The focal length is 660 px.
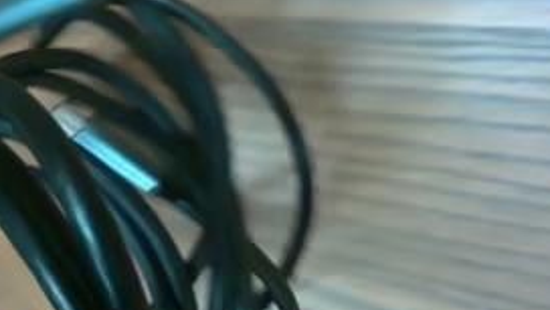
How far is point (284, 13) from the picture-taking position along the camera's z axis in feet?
0.790

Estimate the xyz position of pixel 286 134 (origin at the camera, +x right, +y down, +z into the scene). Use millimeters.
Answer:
(3, -7, 245)

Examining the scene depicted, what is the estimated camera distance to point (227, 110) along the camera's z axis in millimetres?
248

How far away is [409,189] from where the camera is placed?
0.241 metres

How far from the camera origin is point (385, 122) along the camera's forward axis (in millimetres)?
240

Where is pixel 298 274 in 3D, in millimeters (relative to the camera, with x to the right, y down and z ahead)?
(8, 45, 252)

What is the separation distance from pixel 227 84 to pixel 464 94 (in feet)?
0.266

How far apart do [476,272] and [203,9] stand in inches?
5.27

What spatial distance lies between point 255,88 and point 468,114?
2.85 inches

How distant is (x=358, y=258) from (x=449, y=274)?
3.1 centimetres

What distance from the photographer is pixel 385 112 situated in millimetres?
239

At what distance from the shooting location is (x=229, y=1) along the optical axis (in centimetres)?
24.3

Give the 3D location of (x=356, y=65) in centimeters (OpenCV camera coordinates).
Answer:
(2.7, -3.1, 23.9)

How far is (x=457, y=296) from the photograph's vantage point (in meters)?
0.243

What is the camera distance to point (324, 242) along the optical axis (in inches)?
9.78

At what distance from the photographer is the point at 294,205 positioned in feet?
0.816
